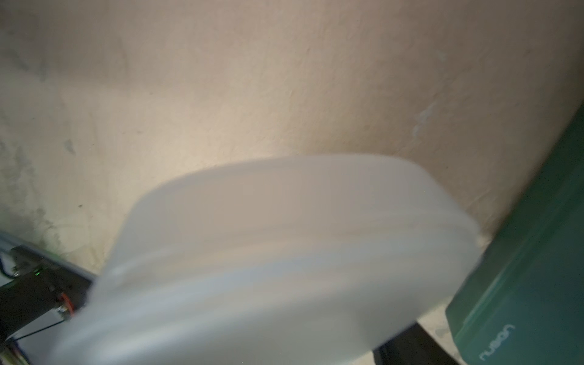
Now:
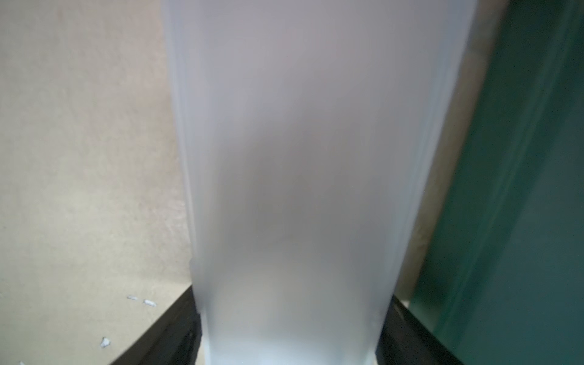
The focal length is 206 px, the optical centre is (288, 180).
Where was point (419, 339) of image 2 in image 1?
on the gripper
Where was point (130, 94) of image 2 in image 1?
[330, 100]
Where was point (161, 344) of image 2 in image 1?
on the gripper
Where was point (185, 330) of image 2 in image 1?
on the gripper
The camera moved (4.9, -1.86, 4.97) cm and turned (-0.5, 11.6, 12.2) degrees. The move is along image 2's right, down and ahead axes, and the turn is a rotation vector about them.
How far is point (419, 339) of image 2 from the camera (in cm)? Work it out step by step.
Match in image 1: it moves with the camera, so can't triangulate
Depth by eye ≈ 6.3 cm
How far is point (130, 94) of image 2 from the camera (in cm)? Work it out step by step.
Match in image 1: (330, 100)
Lens distortion: small
With the camera's turn undone = (330, 100) rotated by (0.5, -11.6, -12.2) degrees = (270, 96)
Disparity in x = 270 − 130 = 140 px
Pixels from centre = 270 − 288 = -18 px
Depth = (focal length × move right − pixels from centre × move ahead) ÷ disparity = (206 × 4.9 − (-18) × 4.97) ÷ 140 = (1009.4 − (-89.46)) ÷ 140 = 1098.86 ÷ 140 = 7.8 cm
